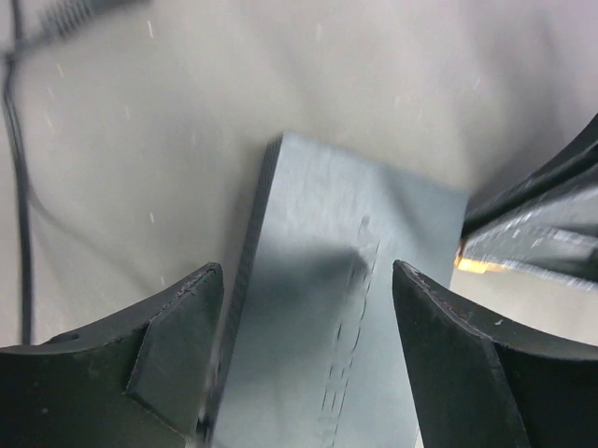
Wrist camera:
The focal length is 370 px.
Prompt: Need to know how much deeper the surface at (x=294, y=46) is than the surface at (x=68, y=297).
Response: ~2.8 cm

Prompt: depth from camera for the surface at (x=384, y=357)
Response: ~17.0 cm

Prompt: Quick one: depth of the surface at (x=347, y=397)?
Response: ~16.4 cm

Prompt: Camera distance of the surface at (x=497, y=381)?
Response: ~6.5 cm

